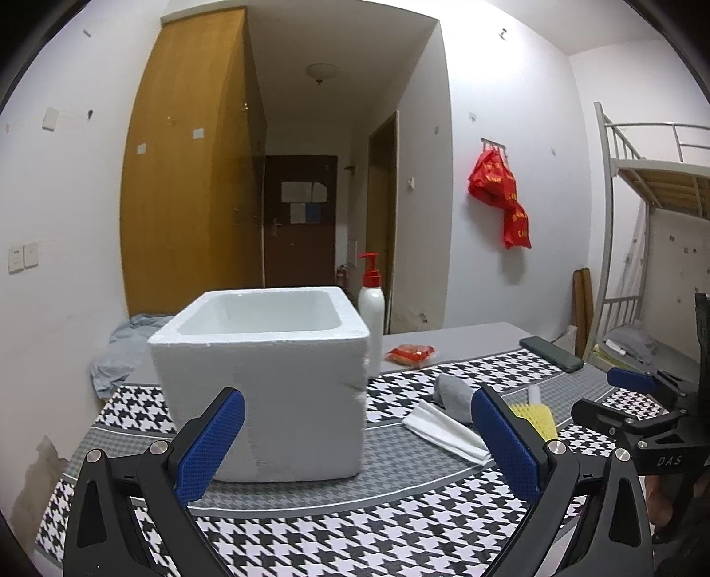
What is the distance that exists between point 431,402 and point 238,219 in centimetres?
200.8

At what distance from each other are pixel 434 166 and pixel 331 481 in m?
1.70

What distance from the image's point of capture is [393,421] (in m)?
0.34

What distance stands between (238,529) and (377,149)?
3.04 metres

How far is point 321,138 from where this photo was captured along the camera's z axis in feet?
10.98

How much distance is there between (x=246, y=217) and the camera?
2260 mm

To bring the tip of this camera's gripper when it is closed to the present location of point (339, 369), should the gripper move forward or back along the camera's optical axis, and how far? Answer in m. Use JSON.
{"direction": "forward", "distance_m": 0.071}

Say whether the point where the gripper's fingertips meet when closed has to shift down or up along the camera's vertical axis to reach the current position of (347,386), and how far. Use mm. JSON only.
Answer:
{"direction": "down", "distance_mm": 26}

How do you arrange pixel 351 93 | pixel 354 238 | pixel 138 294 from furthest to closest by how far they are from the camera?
1. pixel 354 238
2. pixel 351 93
3. pixel 138 294

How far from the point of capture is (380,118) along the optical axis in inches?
88.84

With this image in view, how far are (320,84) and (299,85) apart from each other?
0.22m

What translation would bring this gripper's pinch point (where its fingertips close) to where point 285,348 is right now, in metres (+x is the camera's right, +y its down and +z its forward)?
(-0.050, -0.007, 0.057)

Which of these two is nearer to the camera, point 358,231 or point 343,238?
point 358,231

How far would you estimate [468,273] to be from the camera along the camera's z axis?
1.48 metres

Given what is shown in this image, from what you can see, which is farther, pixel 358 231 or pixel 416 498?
pixel 358 231

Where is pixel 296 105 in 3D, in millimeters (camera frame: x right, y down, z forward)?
(-757, -2541, 2660)

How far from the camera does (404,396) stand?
391 mm

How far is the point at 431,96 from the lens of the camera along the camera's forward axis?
134.1cm

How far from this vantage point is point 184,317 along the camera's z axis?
0.736 ft

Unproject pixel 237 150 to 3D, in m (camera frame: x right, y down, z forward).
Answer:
(-0.865, -1.145, 1.601)

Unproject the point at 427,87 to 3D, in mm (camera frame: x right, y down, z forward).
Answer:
(477, -1493, 1351)

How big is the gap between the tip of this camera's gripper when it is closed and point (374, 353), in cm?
30.2

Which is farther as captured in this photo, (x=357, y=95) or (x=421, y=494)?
(x=357, y=95)

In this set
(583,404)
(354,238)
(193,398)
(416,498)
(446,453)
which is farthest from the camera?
(354,238)

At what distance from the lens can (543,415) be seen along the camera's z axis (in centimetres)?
27.7

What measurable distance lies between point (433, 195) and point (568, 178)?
1.25 meters

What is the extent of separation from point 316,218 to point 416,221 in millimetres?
2248
